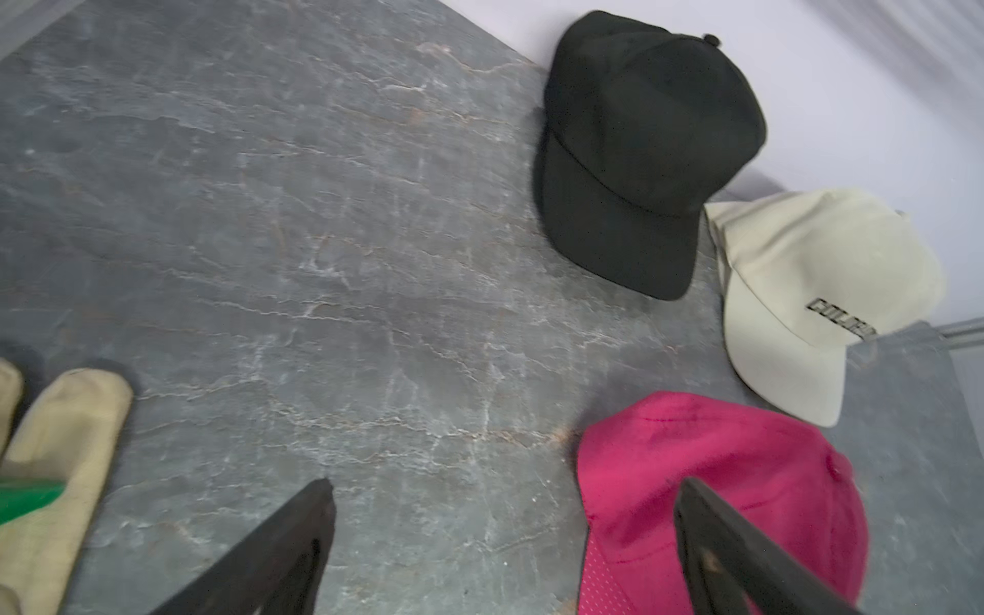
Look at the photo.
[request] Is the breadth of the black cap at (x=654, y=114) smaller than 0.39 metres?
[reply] Yes
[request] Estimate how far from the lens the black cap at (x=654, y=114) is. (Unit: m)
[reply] 0.281
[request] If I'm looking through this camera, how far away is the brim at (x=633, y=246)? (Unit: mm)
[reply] 311
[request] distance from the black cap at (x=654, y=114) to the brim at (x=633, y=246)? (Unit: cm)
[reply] 10.1
